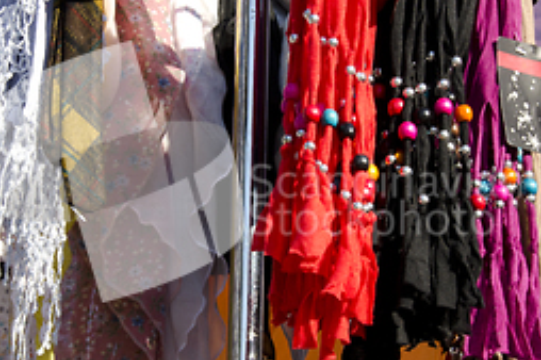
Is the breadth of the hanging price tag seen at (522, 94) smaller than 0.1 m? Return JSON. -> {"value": true}
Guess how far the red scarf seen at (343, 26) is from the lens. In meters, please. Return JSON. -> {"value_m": 1.67}
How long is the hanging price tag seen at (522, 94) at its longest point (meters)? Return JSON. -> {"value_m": 0.13}
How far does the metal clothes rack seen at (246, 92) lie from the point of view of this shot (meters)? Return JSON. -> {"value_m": 1.79}
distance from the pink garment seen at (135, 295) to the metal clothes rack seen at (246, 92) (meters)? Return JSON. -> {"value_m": 0.32}
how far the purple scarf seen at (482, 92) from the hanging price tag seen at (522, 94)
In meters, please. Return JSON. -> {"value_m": 0.05}
